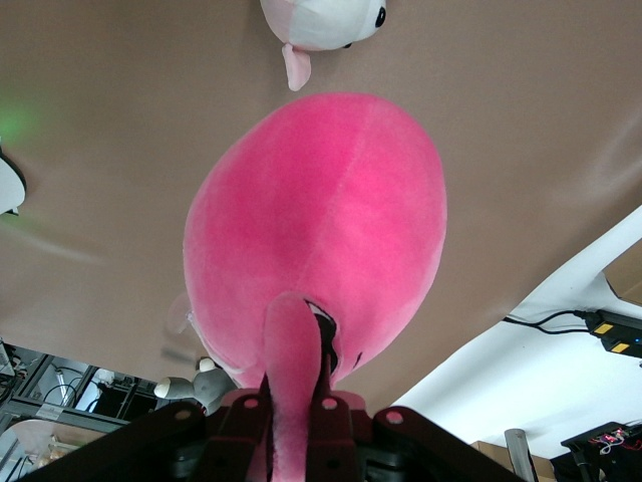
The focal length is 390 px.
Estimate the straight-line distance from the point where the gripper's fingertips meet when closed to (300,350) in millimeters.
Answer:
43

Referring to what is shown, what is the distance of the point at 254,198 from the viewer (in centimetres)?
17.7

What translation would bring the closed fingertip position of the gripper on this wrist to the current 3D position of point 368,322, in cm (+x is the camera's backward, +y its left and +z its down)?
(-0.5, -3.0, -2.9)

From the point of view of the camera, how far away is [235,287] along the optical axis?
6.48 inches

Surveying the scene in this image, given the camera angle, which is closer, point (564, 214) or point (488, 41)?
point (488, 41)

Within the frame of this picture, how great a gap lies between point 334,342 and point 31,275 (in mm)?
912

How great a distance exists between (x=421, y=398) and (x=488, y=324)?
42.1 centimetres

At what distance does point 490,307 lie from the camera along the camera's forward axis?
0.774m

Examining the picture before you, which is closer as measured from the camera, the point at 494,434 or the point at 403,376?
the point at 403,376

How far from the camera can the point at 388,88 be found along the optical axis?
0.491 meters

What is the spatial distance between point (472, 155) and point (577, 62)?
0.155 m

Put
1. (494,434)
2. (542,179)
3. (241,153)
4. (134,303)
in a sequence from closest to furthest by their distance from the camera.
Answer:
(241,153) < (542,179) < (134,303) < (494,434)

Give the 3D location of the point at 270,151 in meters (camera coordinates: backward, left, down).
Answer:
(-0.187, 0.026, -0.045)

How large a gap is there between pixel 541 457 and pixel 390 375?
2.602 feet

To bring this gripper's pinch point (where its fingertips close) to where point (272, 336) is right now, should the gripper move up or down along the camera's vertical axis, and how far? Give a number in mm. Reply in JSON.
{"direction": "up", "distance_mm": 31}

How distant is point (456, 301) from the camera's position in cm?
77.1

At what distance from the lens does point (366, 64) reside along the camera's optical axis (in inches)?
18.60

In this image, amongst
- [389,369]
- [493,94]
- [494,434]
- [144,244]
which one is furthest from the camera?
[494,434]

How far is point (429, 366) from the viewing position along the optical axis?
3.138 feet

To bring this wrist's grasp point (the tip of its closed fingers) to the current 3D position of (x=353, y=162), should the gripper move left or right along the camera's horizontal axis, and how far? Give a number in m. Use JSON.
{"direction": "right", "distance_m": 0.024}

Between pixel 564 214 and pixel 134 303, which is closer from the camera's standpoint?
pixel 564 214

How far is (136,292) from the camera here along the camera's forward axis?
826 mm

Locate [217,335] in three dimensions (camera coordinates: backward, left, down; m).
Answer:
(-0.167, 0.046, 0.039)

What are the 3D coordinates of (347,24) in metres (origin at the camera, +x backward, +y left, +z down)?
(-0.324, -0.020, -0.185)

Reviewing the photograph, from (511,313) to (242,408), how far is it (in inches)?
32.63

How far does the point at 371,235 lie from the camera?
0.177 metres

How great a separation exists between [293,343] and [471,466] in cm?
6.3
